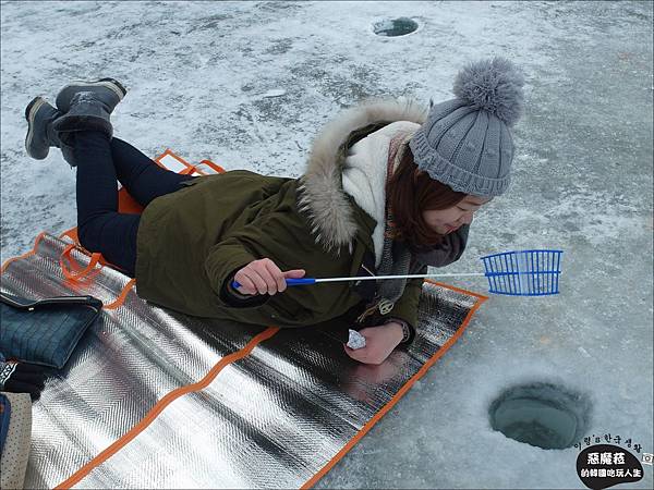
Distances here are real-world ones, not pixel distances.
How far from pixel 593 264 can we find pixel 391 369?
774 mm

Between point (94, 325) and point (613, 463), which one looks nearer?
point (613, 463)

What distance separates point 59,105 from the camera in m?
2.06

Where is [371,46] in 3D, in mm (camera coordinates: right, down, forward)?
(241, -1085, 3287)

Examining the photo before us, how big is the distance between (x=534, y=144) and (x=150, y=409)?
1792 mm

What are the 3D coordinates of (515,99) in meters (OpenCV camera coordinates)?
(0.37, -0.29, 1.20)

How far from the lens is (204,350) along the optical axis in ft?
5.35

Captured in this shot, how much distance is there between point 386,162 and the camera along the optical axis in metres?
1.35

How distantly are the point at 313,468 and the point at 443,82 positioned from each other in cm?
210

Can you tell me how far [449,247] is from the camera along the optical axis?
1493mm

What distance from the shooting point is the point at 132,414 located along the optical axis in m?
1.45

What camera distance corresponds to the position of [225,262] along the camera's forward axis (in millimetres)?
1316

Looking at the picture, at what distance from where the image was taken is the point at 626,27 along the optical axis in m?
3.33

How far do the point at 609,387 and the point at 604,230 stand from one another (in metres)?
0.68

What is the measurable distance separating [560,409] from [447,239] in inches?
20.2

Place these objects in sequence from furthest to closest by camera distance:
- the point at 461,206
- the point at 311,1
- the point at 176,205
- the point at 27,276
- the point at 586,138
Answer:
the point at 311,1
the point at 586,138
the point at 27,276
the point at 176,205
the point at 461,206

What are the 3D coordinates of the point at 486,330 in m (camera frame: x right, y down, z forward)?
(0.44, 0.24, 1.67)

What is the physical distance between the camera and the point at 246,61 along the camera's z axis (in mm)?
3232

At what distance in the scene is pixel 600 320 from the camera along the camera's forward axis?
66.2 inches

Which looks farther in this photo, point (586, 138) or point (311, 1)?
point (311, 1)

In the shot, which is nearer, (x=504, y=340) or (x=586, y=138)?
(x=504, y=340)

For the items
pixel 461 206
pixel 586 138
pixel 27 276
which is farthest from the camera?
pixel 586 138

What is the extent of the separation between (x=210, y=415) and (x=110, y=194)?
83cm
